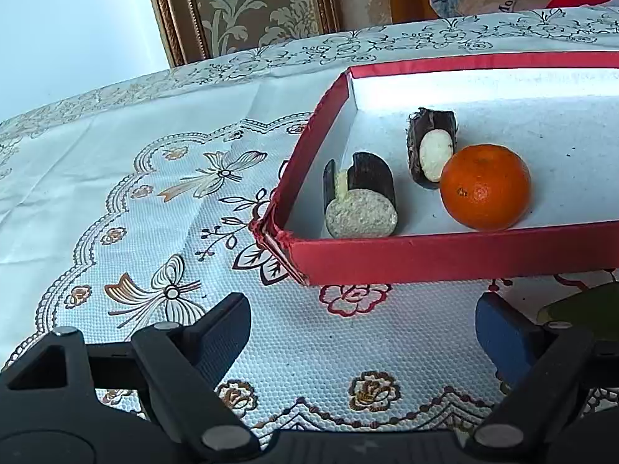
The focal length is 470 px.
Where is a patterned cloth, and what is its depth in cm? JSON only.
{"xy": [104, 211], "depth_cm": 28.6}
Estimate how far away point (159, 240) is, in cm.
24.7
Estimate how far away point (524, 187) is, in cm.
20.4
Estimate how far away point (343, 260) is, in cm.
18.4
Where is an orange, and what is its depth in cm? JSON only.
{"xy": [484, 186], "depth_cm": 20.1}
